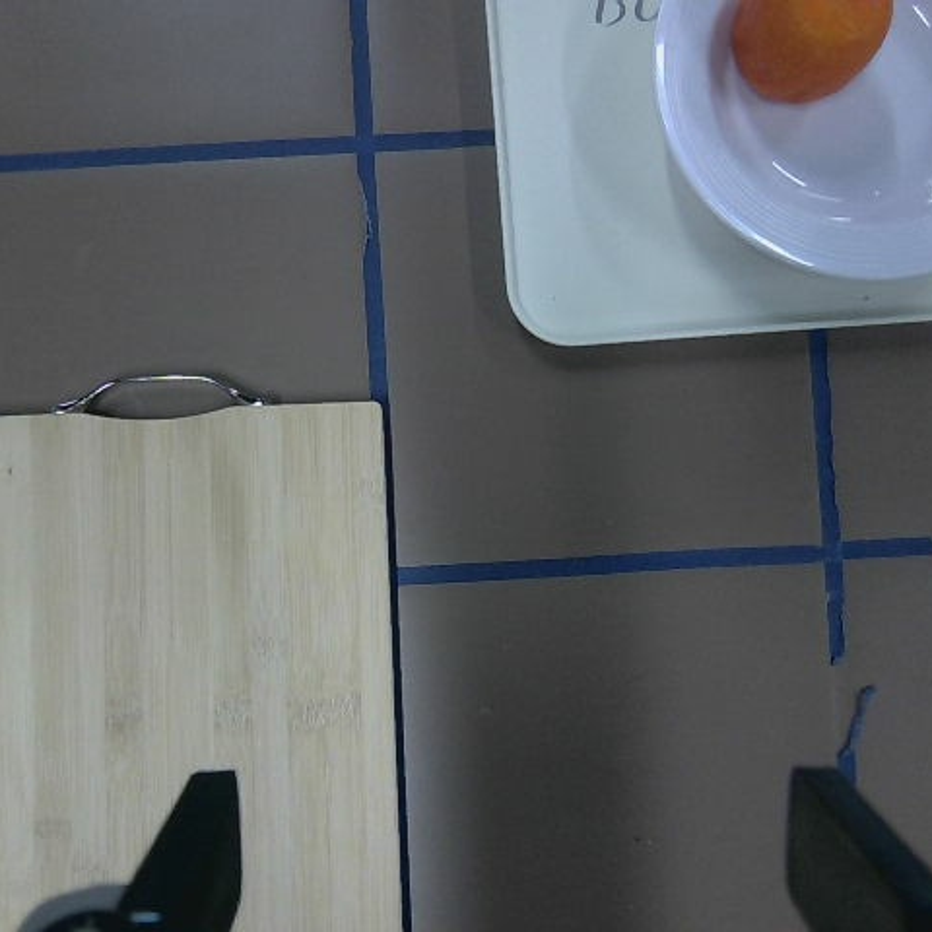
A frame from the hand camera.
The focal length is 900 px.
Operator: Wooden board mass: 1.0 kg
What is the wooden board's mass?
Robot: The wooden board's mass is 1.0 kg.
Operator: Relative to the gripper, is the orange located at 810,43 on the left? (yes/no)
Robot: no
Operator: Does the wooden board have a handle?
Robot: Yes, a metal one
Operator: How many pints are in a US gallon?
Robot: 8 pints
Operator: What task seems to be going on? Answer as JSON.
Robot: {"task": "possibly tabletop pick-and-place, but nothing is being held, so it isn't certain"}
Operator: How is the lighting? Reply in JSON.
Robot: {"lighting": "dim"}
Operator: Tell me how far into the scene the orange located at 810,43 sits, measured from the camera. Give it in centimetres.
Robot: 43.6 cm
